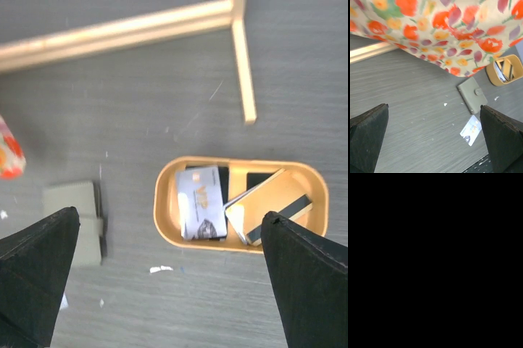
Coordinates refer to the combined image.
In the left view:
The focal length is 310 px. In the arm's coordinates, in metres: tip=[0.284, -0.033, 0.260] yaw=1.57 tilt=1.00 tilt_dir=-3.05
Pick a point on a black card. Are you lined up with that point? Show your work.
Black card: at (255, 180)
Going straight down, the gripper lands at: (198, 214)
Gap right in the picture ≈ 0.071 m
Gap up in the picture ≈ 0.043 m
Picture right, in the arm's axes = (cos(yaw), sin(yaw)) = (cos(1.57), sin(1.57)) = (0.001, 1.000)
Picture up, in the arm's axes = (-sin(yaw), cos(yaw)) = (-1.000, 0.001)
Move = gap right × picture right + gap up × picture up = 0.071 × (0.001, 1.000) + 0.043 × (-1.000, 0.001) = (-0.043, 0.071) m
New position = tip + move = (0.284, -0.033) + (-0.043, 0.071) = (0.241, 0.038) m
Distance to move = √((-0.043)² + 0.071²) = 0.083 m
Lined up (within 0.02 m)? 0.083 ≥ 0.02, so no
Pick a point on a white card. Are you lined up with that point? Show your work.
White card: at (201, 203)
Going straight down, the gripper lands at: (198, 214)
Gap right in the picture ≈ 0.004 m
Gap up in the picture ≈ 0.015 m
Picture right, in the arm's axes = (cos(yaw), sin(yaw)) = (cos(1.57), sin(1.57)) = (0.001, 1.000)
Picture up, in the arm's axes = (-sin(yaw), cos(yaw)) = (-1.000, 0.001)
Move = gap right × picture right + gap up × picture up = 0.004 × (0.001, 1.000) + 0.015 × (-1.000, 0.001) = (-0.015, 0.004) m
New position = tip + move = (0.284, -0.033) + (-0.015, 0.004) = (0.269, -0.029) m
Distance to move = √((-0.015)² + 0.004²) = 0.016 m
Lined up (within 0.02 m)? 0.016 < 0.02, so yes
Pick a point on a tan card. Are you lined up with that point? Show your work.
Tan card: at (270, 203)
Going straight down, the gripper lands at: (198, 214)
Gap right in the picture ≈ 0.087 m
Gap up in the picture ≈ 0.014 m
Picture right, in the arm's axes = (cos(yaw), sin(yaw)) = (cos(1.57), sin(1.57)) = (0.001, 1.000)
Picture up, in the arm's axes = (-sin(yaw), cos(yaw)) = (-1.000, 0.001)
Move = gap right × picture right + gap up × picture up = 0.087 × (0.001, 1.000) + 0.014 × (-1.000, 0.001) = (-0.014, 0.087) m
New position = tip + move = (0.284, -0.033) + (-0.014, 0.087) = (0.270, 0.054) m
Distance to move = √((-0.014)² + 0.087²) = 0.088 m
Lined up (within 0.02 m)? 0.088 ≥ 0.02, so no
